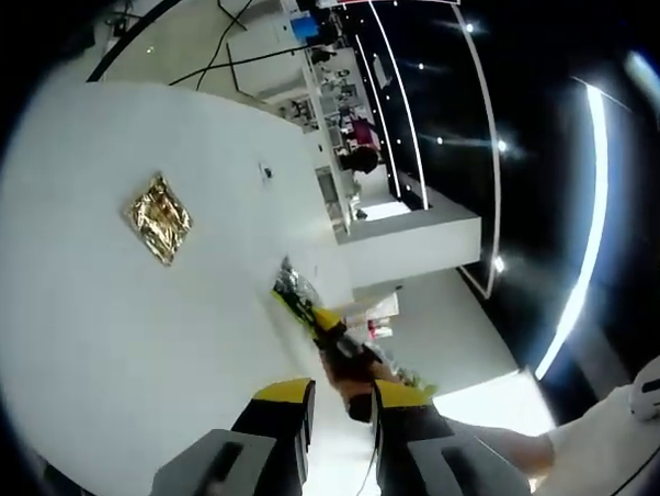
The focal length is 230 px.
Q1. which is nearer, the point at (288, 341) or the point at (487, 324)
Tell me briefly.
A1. The point at (288, 341), by the look of it.

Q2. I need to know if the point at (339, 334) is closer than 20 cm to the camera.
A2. no

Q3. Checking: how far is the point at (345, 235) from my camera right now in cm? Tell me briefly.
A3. Its depth is about 308 cm.

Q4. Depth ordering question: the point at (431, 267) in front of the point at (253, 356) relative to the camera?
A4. no

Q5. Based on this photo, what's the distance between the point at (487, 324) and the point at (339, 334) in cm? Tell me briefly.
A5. I'd say 327 cm.

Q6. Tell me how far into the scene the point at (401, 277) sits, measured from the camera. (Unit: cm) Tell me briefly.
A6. About 304 cm from the camera.

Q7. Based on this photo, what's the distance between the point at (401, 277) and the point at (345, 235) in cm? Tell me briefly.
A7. About 95 cm, straight-line.

